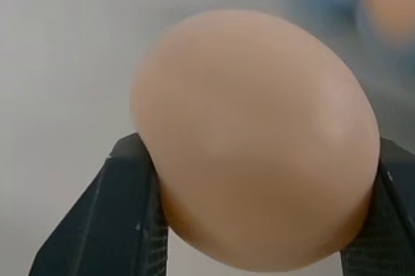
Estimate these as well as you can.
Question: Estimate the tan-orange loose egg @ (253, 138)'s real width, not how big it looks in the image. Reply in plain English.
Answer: I'd estimate 35 mm.

